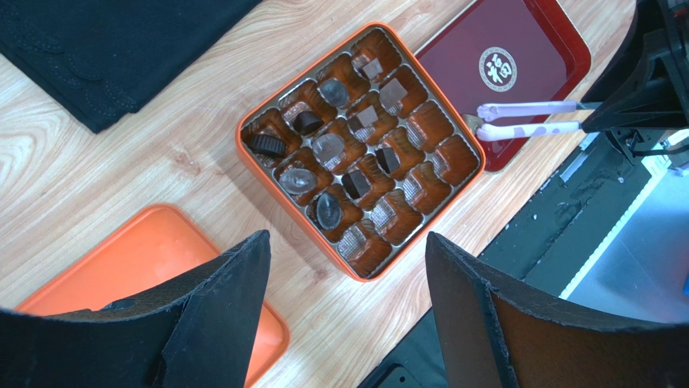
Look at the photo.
Prompt: Where, right or left, would the dark red tray near x=522, y=26 be in a left-right mirrored copy of the picture?
Response: Left

Prompt: Which vertical edge of the frame is the closest one to the dark red tray near x=522, y=26, right or left?
Response: Right

